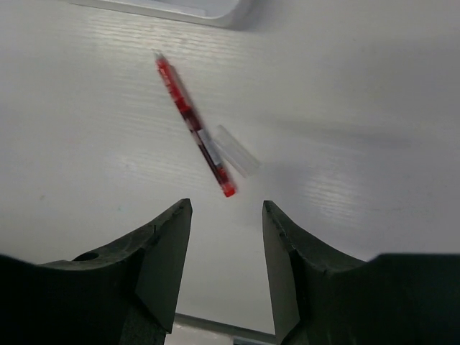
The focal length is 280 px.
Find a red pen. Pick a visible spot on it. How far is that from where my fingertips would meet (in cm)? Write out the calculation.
Where the fingertips would meet: pixel (225, 206), depth ≈ 14.9 cm
Red pen: pixel (167, 71), depth ≈ 20.5 cm
Ahead = object depth - fingertip depth = 20.5 - 14.9 = 5.6 cm
Right of the fingertips ≈ -4.5 cm
Down from the fingertips ≈ -9.1 cm
Total distance = sqrt(ahead^2 + right^2 + down^2) = sqrt(5.6^2 + (-4.5)^2 + (-9.1)^2) = 11.6 cm
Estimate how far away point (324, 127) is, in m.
0.204
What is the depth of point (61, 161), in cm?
24.9
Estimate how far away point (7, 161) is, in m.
0.258
